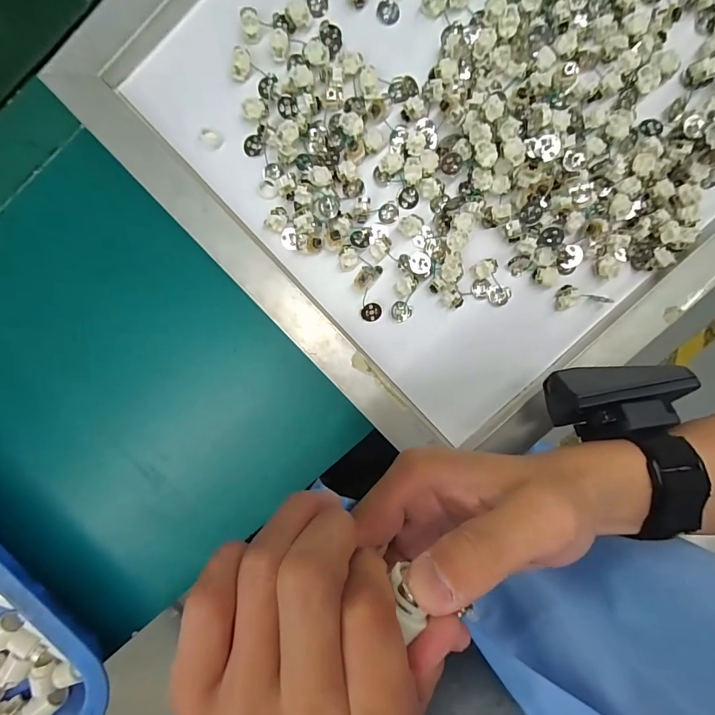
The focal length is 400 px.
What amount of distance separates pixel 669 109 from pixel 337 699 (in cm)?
39.8

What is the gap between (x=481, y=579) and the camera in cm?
12.9

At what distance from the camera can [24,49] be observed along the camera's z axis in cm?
30.4

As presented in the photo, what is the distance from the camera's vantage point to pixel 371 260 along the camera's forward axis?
29.7 centimetres

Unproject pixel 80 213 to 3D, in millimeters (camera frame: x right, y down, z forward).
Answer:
(-238, -122, 340)

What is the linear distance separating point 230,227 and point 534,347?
0.238 m

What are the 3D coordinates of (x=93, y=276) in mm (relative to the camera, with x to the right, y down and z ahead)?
(-242, -74, 361)

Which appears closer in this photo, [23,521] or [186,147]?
[186,147]

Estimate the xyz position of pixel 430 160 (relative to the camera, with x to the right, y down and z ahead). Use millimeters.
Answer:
(50, -136, 283)

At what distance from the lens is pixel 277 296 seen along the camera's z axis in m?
0.280

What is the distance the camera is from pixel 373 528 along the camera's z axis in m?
0.162

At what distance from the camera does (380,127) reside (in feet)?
0.938

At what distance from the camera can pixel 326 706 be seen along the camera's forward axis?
11.4 centimetres

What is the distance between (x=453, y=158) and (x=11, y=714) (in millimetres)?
548

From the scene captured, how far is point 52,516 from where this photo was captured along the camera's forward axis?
0.341m

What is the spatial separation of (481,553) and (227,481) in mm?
422

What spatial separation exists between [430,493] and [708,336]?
1.237 metres

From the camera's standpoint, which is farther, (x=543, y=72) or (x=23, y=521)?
(x=23, y=521)

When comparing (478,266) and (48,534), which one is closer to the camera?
(478,266)

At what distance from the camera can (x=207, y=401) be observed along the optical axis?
475 millimetres

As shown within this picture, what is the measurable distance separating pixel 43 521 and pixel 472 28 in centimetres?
51.4
